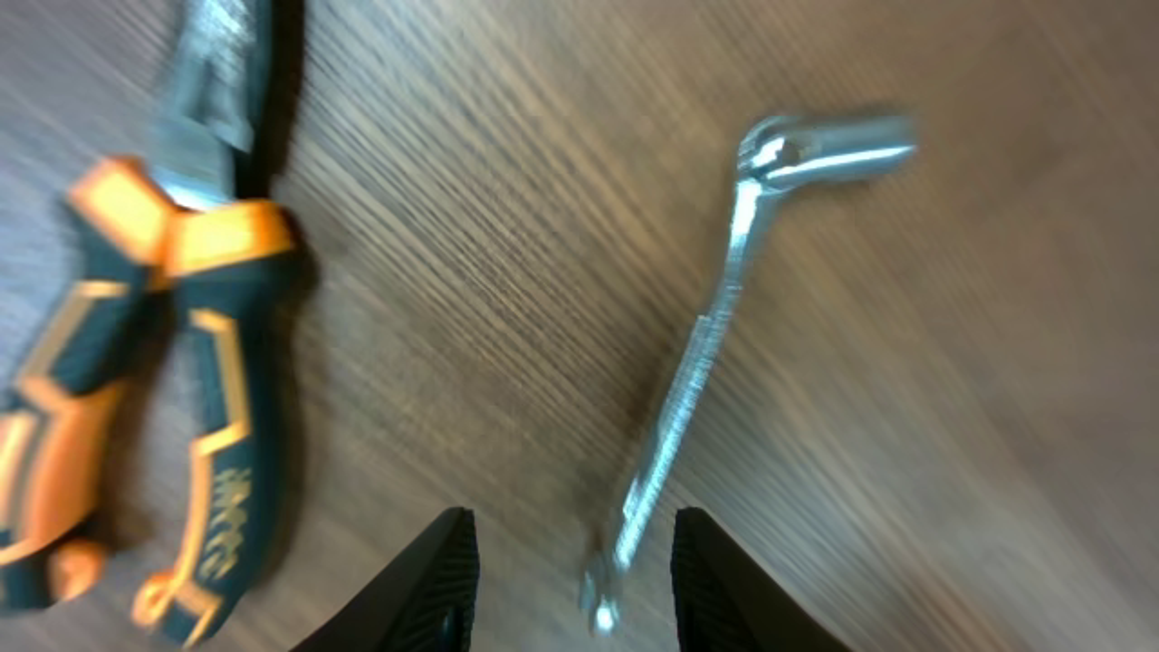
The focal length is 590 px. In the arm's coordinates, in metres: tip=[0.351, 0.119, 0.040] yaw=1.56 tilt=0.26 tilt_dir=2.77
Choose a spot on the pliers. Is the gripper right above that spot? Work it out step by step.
Pliers: pixel (191, 245)
Going straight down, the gripper lands at: (555, 416)
Gap right in the picture ~ -0.071 m
Gap up in the picture ~ 0.044 m
Picture right, in the arm's axes = (cos(yaw), sin(yaw)) = (cos(1.56), sin(1.56)) = (0.011, 1.000)
Picture up, in the arm's axes = (-sin(yaw), cos(yaw)) = (-1.000, 0.011)
Move = gap right * picture right + gap up * picture up = -0.071 * (0.011, 1.000) + 0.044 * (-1.000, 0.011) = (-0.045, -0.071) m
Goal = tip + move = (0.351, 0.119) + (-0.045, -0.071) = (0.306, 0.048) m
Length of the move = sqrt((-0.045)**2 + (-0.071)**2) = 0.084 m
Lined up (within 0.02 m)? 0.084 >= 0.02, so no
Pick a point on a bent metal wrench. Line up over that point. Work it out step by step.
Bent metal wrench: pixel (799, 151)
Going straight down, the gripper lands at: (555, 416)
Gap right in the picture ~ 0.056 m
Gap up in the picture ~ 0.066 m
Picture right, in the arm's axes = (cos(yaw), sin(yaw)) = (cos(1.56), sin(1.56)) = (0.011, 1.000)
Picture up, in the arm's axes = (-sin(yaw), cos(yaw)) = (-1.000, 0.011)
Move = gap right * picture right + gap up * picture up = 0.056 * (0.011, 1.000) + 0.066 * (-1.000, 0.011) = (-0.065, 0.057) m
Goal = tip + move = (0.351, 0.119) + (-0.065, 0.057) = (0.286, 0.176) m
Length of the move = sqrt((-0.065)**2 + 0.057**2) = 0.086 m
Lined up before the move (within 0.02 m)? 0.086 >= 0.02, so no
